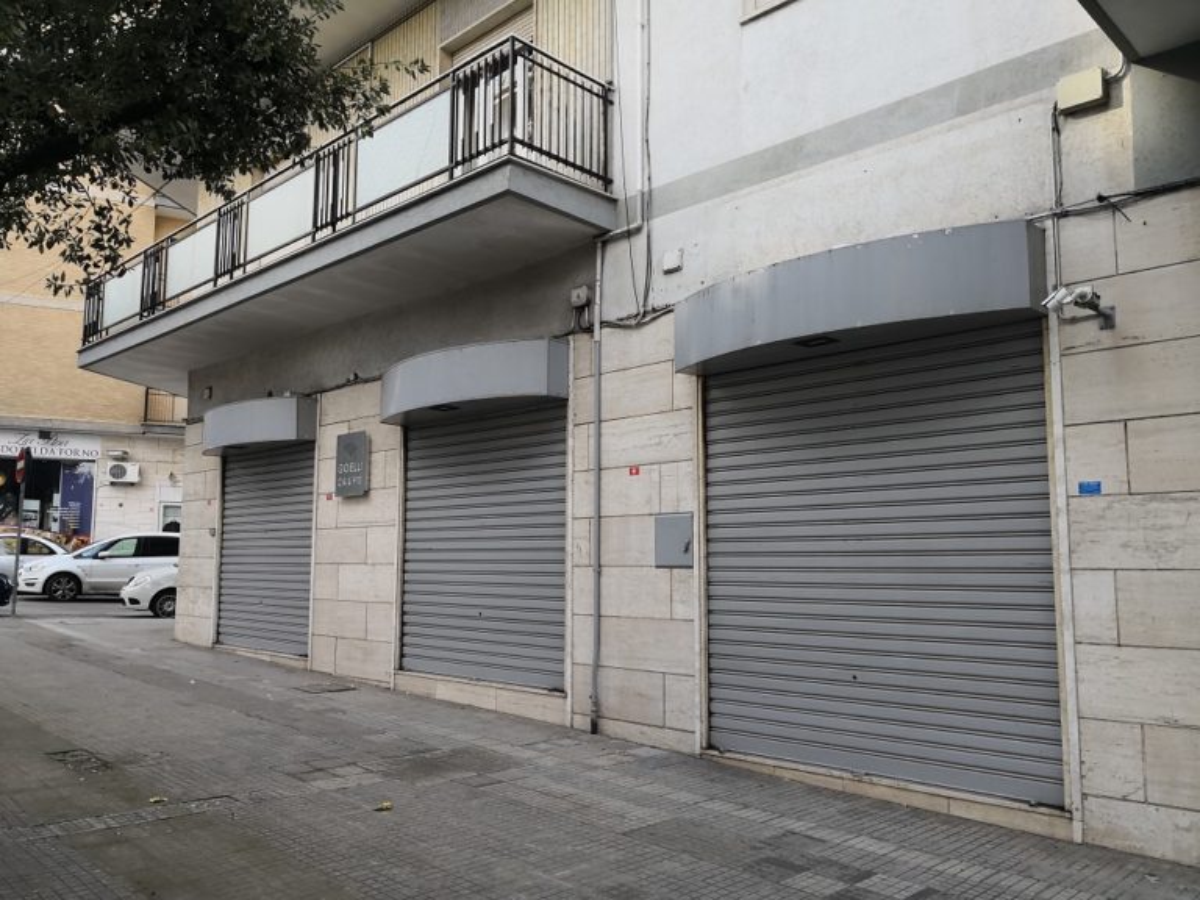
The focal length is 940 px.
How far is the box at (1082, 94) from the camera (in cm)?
547.7
